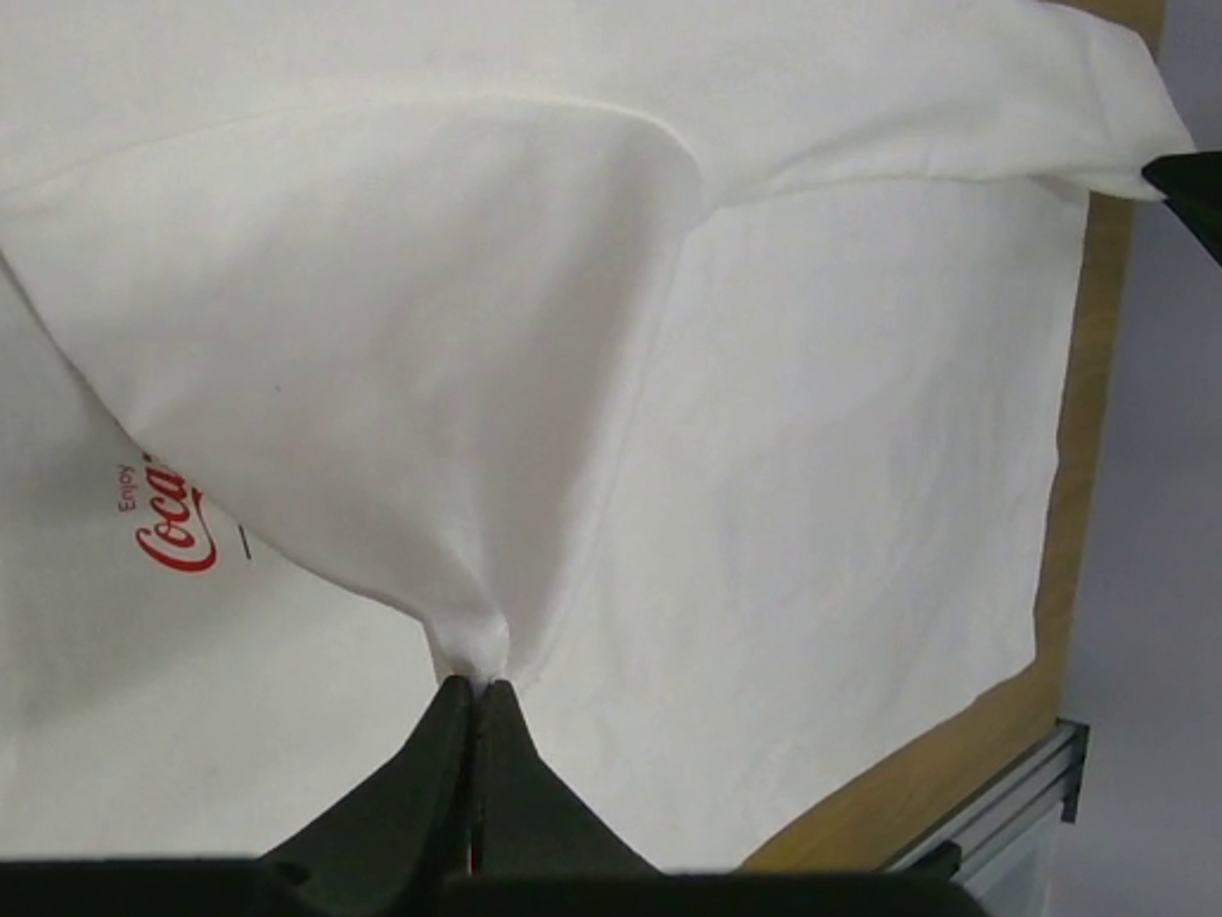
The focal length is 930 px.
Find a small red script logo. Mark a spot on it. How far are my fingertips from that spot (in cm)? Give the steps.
Where the fingertips would meet: pixel (475, 697), depth ≈ 14.9 cm
Small red script logo: pixel (181, 543), depth ≈ 24.3 cm
Ahead = object depth - fingertip depth = 24.3 - 14.9 = 9.4 cm
Right of the fingertips ≈ -8.1 cm
Down from the fingertips ≈ -2.8 cm
Total distance = sqrt(ahead^2 + right^2 + down^2) = sqrt(9.4^2 + (-8.1)^2 + (-2.8)^2) = 12.7 cm
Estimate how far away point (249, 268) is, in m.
0.23
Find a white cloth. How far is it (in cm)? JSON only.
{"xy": [818, 558], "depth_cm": 44.8}
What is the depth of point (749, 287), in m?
0.37
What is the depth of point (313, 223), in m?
0.24
